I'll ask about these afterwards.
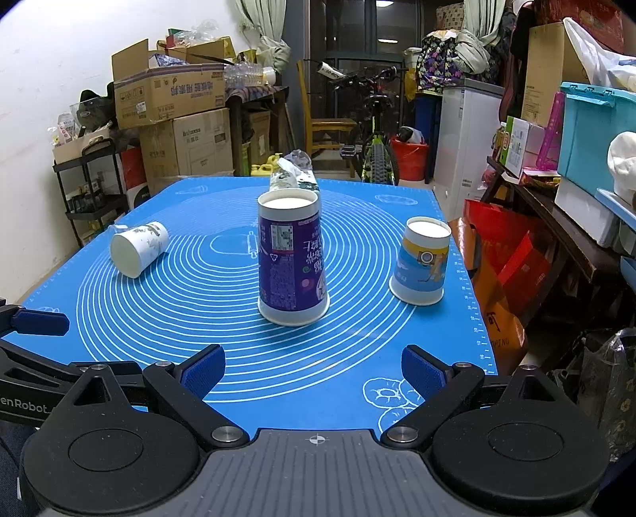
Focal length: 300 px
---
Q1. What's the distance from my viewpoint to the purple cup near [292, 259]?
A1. 27 cm

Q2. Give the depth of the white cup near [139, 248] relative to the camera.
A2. 35 cm

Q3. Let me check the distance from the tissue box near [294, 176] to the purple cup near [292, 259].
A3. 29 cm

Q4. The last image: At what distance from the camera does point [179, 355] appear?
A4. 27 cm

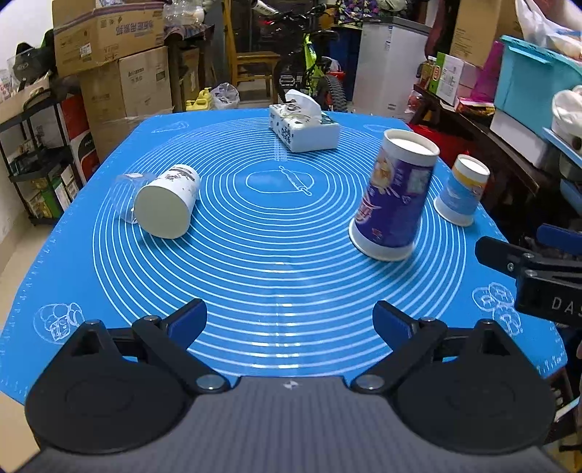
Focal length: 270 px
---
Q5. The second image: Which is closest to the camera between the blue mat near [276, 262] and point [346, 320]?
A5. point [346, 320]

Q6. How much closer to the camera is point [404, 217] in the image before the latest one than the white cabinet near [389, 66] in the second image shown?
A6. 71 cm

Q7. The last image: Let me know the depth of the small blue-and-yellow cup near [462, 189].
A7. 31 cm

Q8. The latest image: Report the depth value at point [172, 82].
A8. 114 cm

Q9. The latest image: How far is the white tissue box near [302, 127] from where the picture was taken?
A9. 42 cm

